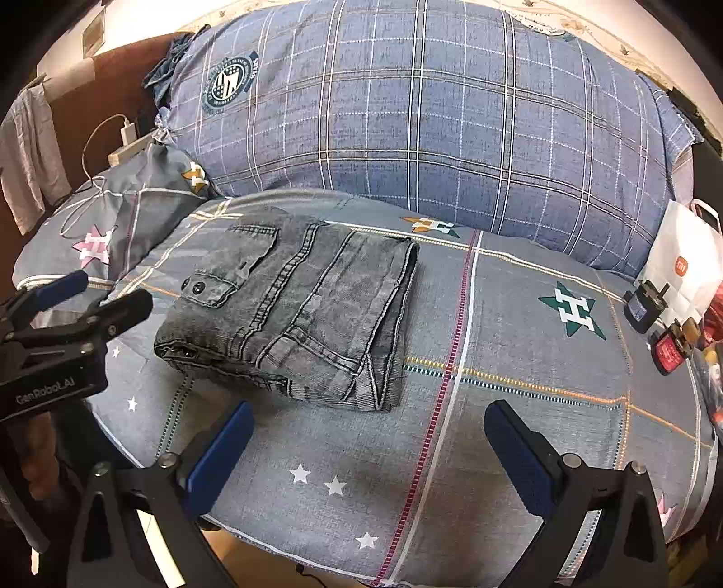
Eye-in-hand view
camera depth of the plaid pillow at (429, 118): 0.354 m
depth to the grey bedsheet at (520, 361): 0.239 m
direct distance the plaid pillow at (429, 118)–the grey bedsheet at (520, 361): 0.386 m
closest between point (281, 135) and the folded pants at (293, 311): the folded pants at (293, 311)
